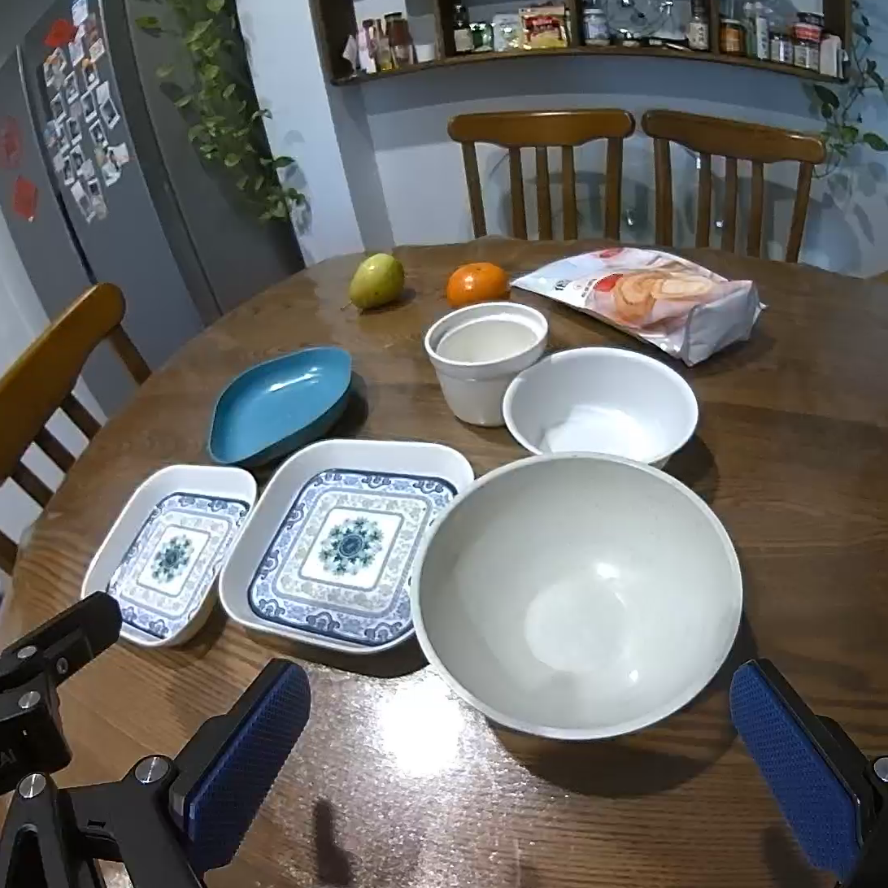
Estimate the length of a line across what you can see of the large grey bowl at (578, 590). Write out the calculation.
Real size ~ 14.1 cm
Edge pixels: (410, 606), (742, 587)
Size in pixels = sqrt((742 - 410)**2 + (606 - 587)**2) = 333 px
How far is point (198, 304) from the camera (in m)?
1.018
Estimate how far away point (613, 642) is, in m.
0.241
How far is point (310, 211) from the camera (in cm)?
119.1
